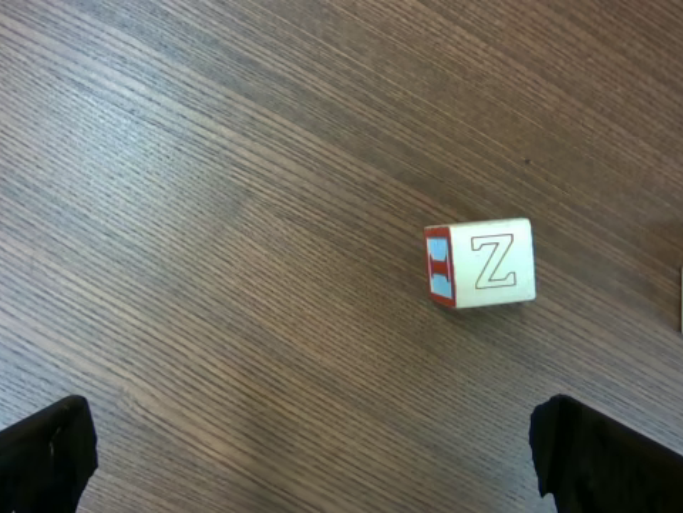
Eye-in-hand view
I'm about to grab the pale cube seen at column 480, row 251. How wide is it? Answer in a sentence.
Side to side, the width of the pale cube seen at column 480, row 251 is about 0.037 m.
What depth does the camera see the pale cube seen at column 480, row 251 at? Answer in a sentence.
Seen from the camera, the pale cube seen at column 480, row 251 lies at a depth of 0.163 m.
